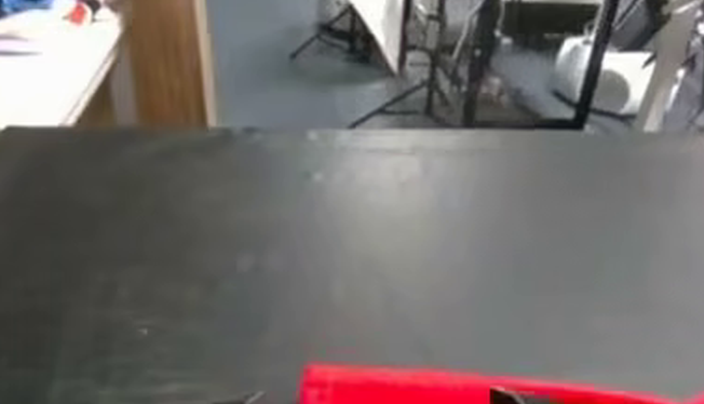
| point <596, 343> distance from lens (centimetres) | 37.6 |
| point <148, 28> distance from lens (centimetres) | 112.3 |
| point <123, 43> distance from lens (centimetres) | 112.1 |
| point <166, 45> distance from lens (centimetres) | 108.4 |
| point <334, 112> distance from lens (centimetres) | 281.9 |
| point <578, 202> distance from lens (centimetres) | 53.3 |
